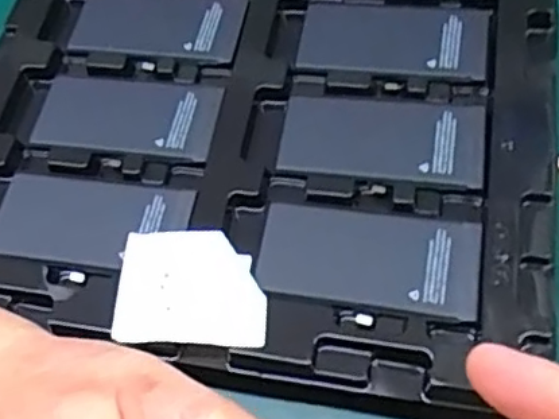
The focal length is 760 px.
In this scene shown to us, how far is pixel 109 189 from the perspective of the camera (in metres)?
0.340

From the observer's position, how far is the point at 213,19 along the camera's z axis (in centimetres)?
38.5

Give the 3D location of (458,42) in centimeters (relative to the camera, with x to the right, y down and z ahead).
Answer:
(8.5, -7.9, 36.4)

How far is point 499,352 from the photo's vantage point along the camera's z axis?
0.650ft

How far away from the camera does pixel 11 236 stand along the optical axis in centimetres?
33.1

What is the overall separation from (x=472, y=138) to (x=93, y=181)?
17.0 cm

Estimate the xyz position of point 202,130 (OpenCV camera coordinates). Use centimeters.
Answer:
(-3.6, -3.7, 35.5)

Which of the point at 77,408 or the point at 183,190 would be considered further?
the point at 183,190

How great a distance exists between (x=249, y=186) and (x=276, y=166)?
0.62 inches

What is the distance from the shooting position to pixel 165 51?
0.378 meters

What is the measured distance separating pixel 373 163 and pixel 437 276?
0.190ft

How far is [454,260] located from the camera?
31.0 centimetres

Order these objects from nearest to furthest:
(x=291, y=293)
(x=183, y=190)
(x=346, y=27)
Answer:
(x=291, y=293)
(x=183, y=190)
(x=346, y=27)

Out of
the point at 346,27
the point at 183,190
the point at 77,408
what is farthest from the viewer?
the point at 346,27

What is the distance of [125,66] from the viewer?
14.80 inches

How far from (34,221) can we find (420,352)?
174 millimetres

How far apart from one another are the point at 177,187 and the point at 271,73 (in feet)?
0.245

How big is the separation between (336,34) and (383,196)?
3.76 inches

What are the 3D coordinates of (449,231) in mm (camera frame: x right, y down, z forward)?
(69, 9, 316)

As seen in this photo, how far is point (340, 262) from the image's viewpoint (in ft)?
1.024

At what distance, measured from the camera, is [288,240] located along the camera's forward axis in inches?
12.68

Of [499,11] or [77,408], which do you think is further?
[499,11]

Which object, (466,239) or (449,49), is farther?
(449,49)
